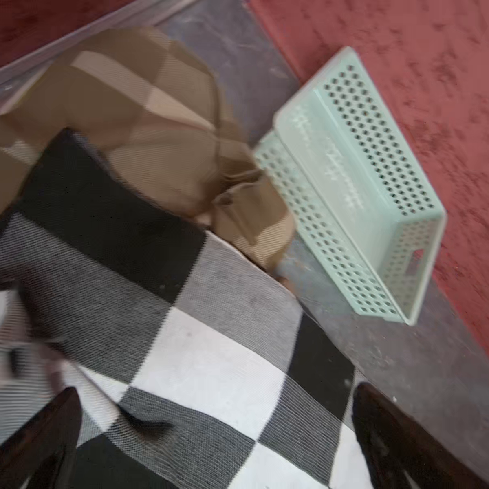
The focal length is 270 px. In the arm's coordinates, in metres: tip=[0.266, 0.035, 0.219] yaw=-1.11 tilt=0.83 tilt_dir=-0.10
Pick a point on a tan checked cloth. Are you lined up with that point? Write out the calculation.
Tan checked cloth: pixel (126, 89)
Where the gripper would land if it went straight down: (117, 339)
Offset right in the picture ≈ -0.003 m
Offset up in the picture ≈ 0.265 m
Picture right, in the arm's axes = (cos(yaw), sin(yaw)) = (cos(-1.11), sin(-1.11)) = (0.445, -0.896)
Picture up, in the arm's axes = (-sin(yaw), cos(yaw)) = (0.896, 0.445)
Move = offset right × picture right + offset up × picture up = -0.003 × (0.445, -0.896) + 0.265 × (0.896, 0.445) = (0.236, 0.121) m
New position = tip + move = (0.266, 0.035) + (0.236, 0.121) = (0.502, 0.156) m
Length of the move = √(0.236² + 0.121²) = 0.265 m
Lined up (within 0.02 m)? 0.265 ≥ 0.02, so no
